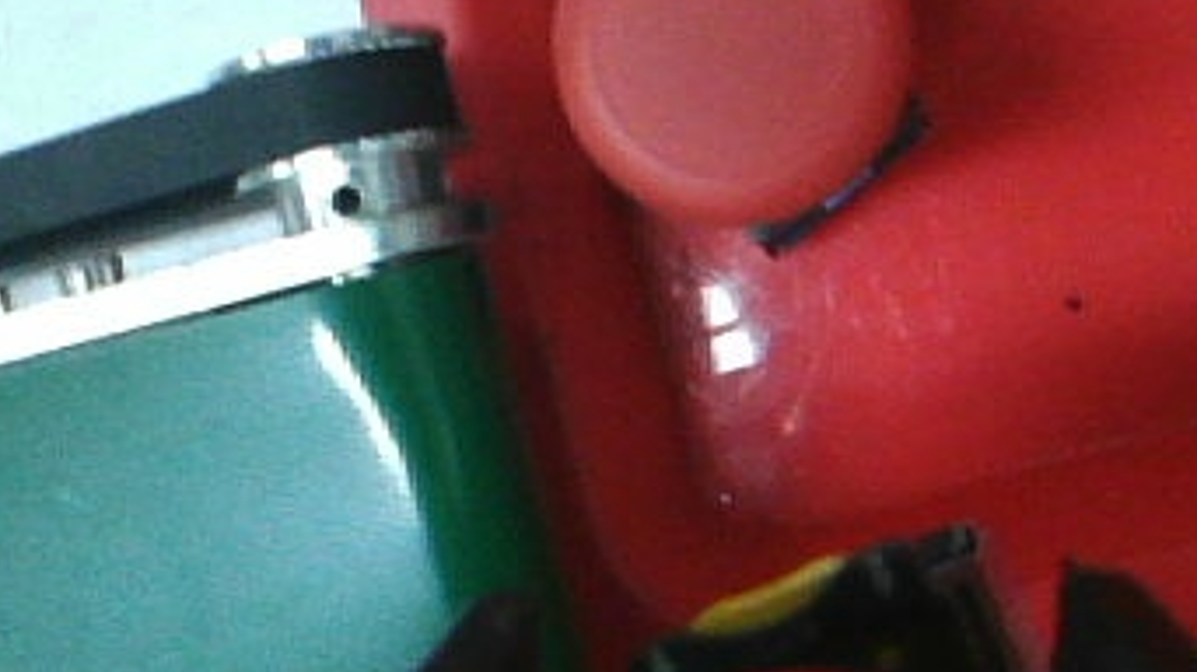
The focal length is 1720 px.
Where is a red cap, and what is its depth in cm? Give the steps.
Pixel: (733, 19)
Endpoints: (558, 45), (911, 45)
Size in pixels = 911 - 558 = 353 px
True size ≈ 3.7 cm
Depth = focal length · true size / size in pixels = 1720 · 3.7 / 353 = 18.0 cm
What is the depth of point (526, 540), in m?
0.195
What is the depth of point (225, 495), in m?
0.189
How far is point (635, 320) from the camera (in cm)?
25.0
